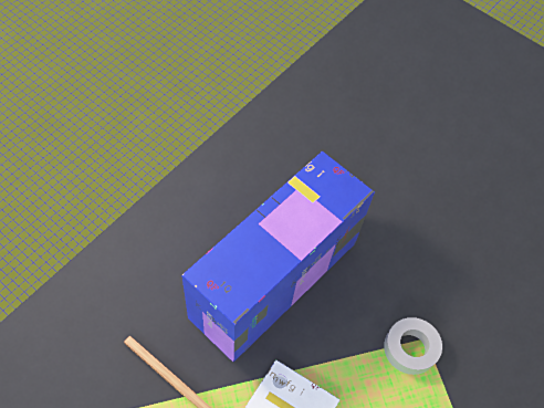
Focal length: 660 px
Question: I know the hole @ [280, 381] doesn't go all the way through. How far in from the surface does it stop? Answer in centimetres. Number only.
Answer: 0.8

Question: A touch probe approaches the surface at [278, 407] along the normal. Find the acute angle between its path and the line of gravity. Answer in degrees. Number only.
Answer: 0

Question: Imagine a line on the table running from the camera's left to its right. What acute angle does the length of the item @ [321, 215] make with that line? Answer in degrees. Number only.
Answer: 47

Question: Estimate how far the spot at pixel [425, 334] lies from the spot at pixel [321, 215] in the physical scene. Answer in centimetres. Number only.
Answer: 18.4

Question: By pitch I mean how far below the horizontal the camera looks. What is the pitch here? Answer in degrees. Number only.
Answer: 59

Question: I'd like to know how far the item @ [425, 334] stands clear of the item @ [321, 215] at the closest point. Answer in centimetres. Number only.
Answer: 10.0

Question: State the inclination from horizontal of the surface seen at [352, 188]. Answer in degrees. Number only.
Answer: 0

